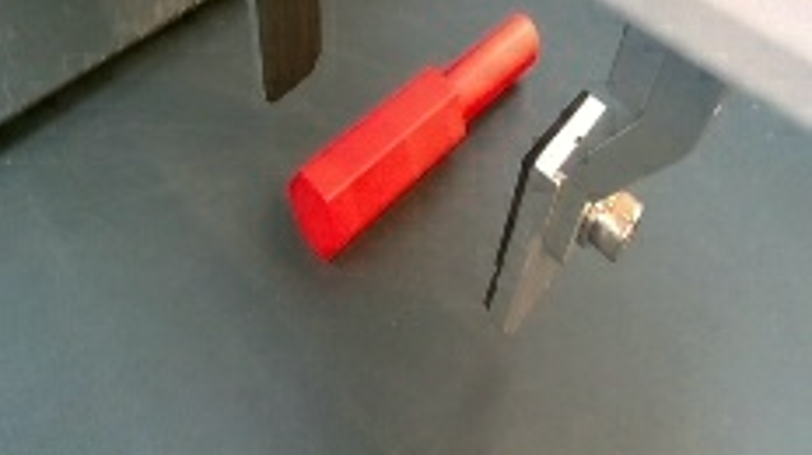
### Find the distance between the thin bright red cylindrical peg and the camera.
About 155 mm.

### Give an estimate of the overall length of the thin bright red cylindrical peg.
About 100 mm.

